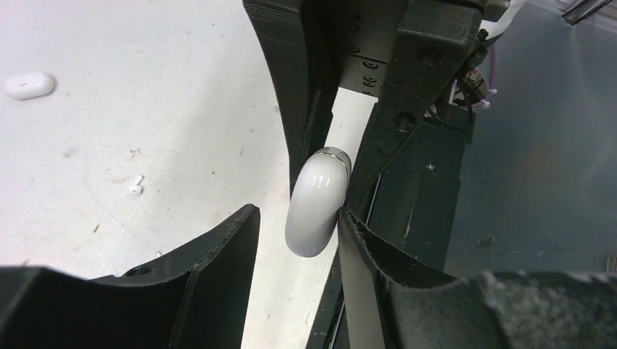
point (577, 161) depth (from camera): 57.5 centimetres
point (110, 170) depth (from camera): 48.2 centimetres
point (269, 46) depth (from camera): 11.9 centimetres
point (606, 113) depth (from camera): 61.2 centimetres
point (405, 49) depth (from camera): 9.7 centimetres
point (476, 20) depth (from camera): 8.8 centimetres
